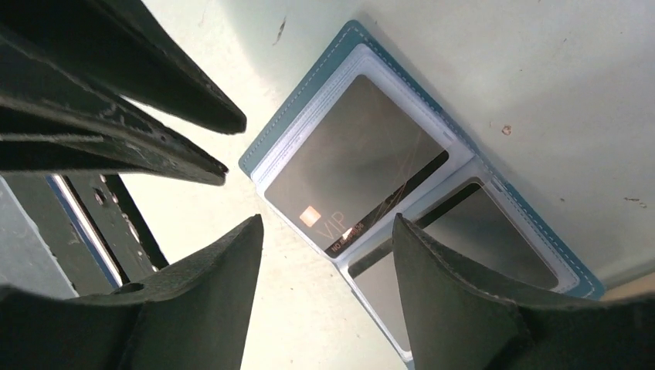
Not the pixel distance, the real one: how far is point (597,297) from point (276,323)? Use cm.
18.8 centimeters
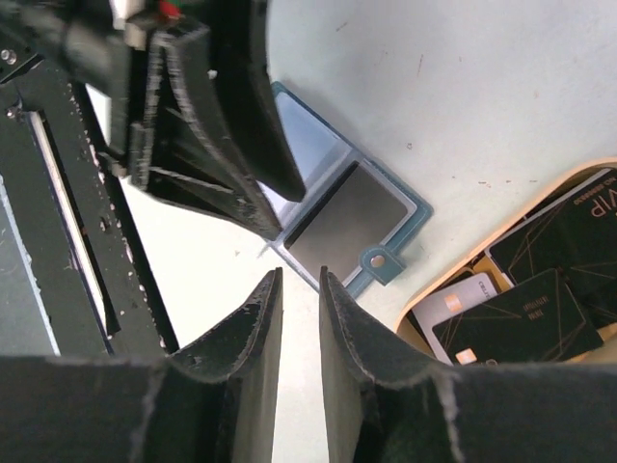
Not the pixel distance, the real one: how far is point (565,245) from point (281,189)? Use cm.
17.5 centimeters
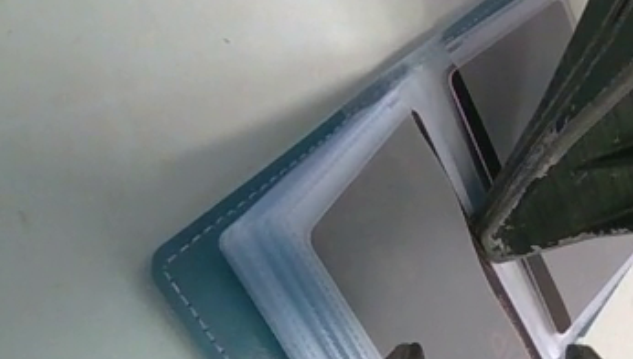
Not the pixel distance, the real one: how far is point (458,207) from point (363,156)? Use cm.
3.5 centimeters
